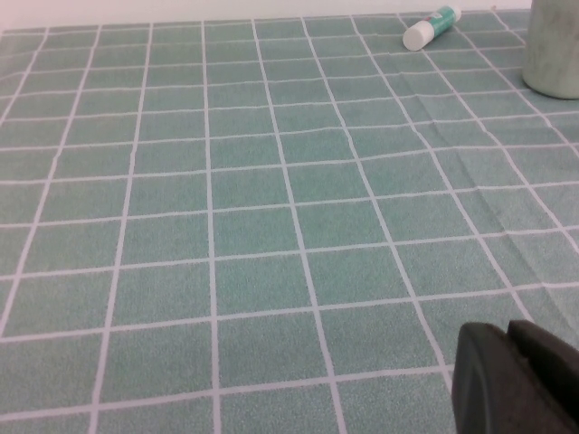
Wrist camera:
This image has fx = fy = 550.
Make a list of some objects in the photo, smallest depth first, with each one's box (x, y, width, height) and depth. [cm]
gray cylindrical container: [523, 0, 56, 99], 41.1 cm
white and green tube: [403, 5, 58, 46], 48.7 cm

